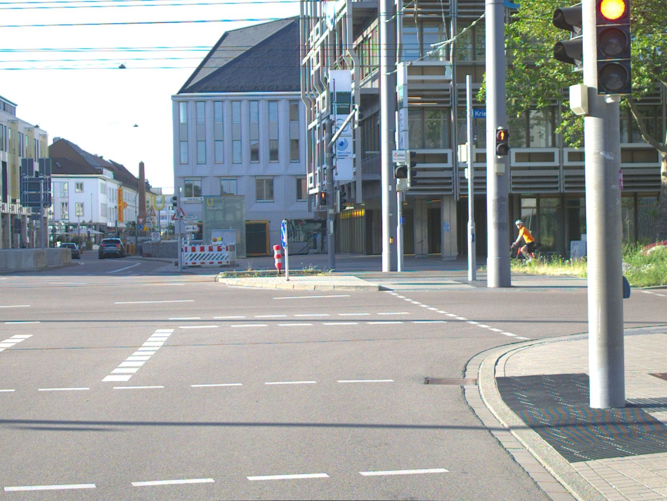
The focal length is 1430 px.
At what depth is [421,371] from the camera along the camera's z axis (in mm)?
14788

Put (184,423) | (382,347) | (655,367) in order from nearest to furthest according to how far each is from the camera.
(184,423), (655,367), (382,347)

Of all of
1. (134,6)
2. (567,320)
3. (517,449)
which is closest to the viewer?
(517,449)

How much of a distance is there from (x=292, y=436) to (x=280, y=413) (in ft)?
4.04

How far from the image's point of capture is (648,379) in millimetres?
13668

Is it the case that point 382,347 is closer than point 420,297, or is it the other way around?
point 382,347

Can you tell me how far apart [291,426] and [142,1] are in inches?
966

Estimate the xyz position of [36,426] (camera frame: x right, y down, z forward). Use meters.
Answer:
(-2.20, 1.30, 10.61)

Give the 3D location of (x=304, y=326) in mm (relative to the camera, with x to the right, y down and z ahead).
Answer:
(-407, 1080, 20485)

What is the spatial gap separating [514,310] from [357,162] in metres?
43.4

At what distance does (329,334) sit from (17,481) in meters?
11.2

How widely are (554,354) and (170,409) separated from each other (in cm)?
587

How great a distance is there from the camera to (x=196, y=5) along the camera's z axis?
1345 inches

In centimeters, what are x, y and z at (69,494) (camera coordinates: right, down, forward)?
(-149, 137, 806)

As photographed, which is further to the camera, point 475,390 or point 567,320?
point 567,320

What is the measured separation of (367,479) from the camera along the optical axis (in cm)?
844

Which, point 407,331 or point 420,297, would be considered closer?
point 407,331

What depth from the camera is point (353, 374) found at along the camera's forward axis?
46.5 ft

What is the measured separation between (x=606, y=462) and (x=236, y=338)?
1038 cm

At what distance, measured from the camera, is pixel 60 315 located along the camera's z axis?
23261mm

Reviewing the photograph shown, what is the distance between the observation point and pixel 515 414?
37.0 ft

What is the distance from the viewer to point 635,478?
8.42 metres

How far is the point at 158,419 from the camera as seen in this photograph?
36.2 ft
